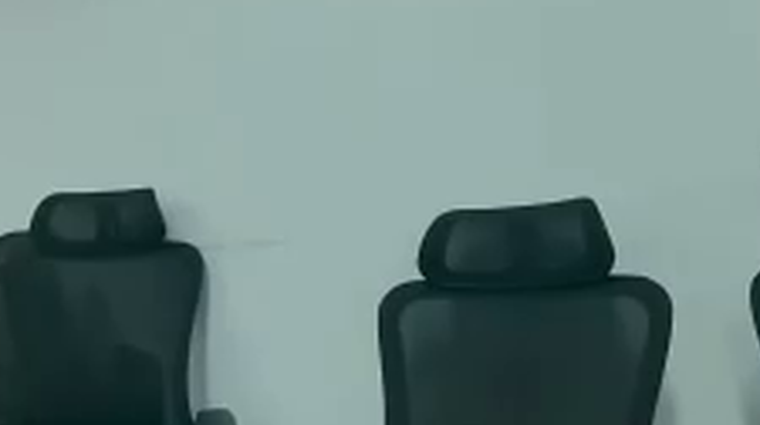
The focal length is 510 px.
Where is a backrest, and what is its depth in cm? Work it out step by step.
Location: (518, 352)
Opposite edges: (383, 305), (663, 351)
Size in pixels = sqrt((663 - 383)^2 + (351 - 305)^2) = 284 px
Actual size: about 50.2 cm
Depth = focal length * actual size / size in pixels = 510 * 50.2 / 284 = 90.1 cm
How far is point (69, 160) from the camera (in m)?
1.38
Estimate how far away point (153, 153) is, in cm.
128.8
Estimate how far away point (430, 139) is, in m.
1.09
